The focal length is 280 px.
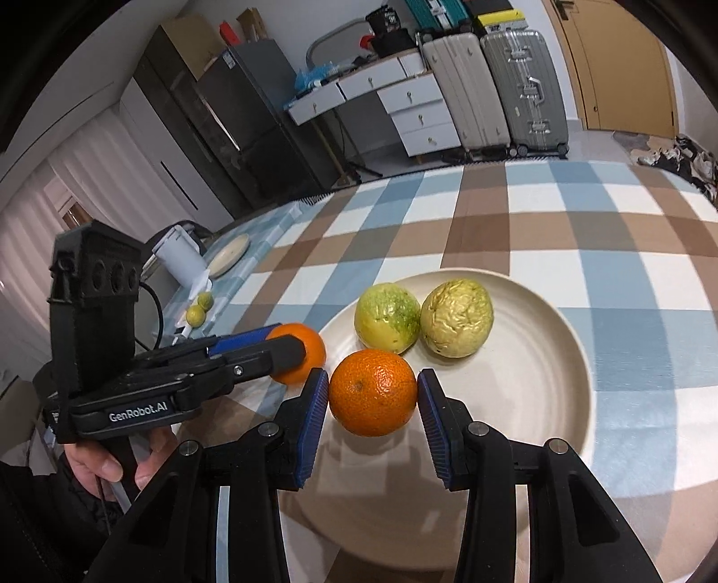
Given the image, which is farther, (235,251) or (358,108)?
(358,108)

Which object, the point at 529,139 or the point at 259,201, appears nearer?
the point at 529,139

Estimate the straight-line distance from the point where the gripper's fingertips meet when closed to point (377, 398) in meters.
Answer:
0.018

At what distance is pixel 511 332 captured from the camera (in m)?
0.170

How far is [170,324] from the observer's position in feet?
2.664

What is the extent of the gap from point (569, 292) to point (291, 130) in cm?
215.8

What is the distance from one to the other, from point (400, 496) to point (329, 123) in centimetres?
246.9

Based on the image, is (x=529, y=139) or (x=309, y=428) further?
(x=529, y=139)

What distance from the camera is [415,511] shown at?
0.414 feet

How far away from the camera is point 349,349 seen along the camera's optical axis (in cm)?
22.1

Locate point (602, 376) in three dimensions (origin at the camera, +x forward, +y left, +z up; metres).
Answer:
(0.126, -0.147, -0.042)

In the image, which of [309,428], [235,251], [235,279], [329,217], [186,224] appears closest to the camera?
[309,428]

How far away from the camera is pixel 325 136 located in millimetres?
1894

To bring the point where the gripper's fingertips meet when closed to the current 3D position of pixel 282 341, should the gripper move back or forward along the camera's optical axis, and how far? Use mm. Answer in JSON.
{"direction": "forward", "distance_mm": 37}

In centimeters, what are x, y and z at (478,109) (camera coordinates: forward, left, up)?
(115.7, -59.4, 112.9)

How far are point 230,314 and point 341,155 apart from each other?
2.163 meters

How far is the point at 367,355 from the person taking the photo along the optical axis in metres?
0.124

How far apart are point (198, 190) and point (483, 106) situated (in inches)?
120.17

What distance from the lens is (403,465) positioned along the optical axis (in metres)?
0.150

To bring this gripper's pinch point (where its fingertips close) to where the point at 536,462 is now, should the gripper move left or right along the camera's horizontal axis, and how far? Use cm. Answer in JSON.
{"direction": "right", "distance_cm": 4.6}

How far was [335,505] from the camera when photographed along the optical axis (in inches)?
5.79

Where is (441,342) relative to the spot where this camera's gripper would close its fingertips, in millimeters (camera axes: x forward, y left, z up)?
(31, -40, 18)

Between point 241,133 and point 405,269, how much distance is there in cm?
236.7

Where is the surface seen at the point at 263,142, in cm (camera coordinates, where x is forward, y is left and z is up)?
(178.9, 87.0, 134.8)

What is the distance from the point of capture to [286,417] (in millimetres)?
78

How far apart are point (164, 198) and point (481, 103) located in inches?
137.91

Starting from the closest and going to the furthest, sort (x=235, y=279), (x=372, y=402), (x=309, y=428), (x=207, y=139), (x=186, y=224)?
(x=309, y=428) < (x=372, y=402) < (x=235, y=279) < (x=186, y=224) < (x=207, y=139)
